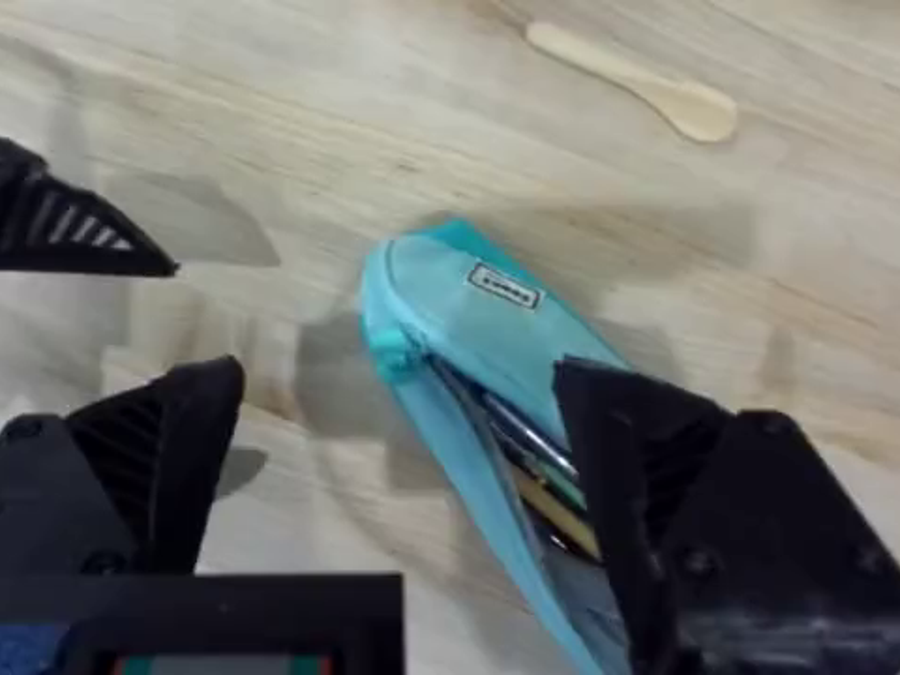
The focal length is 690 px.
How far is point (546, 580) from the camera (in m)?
0.280
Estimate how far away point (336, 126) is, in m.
0.356
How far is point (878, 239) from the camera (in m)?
0.328
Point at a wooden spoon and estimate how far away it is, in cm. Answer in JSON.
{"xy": [629, 85], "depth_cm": 33.3}
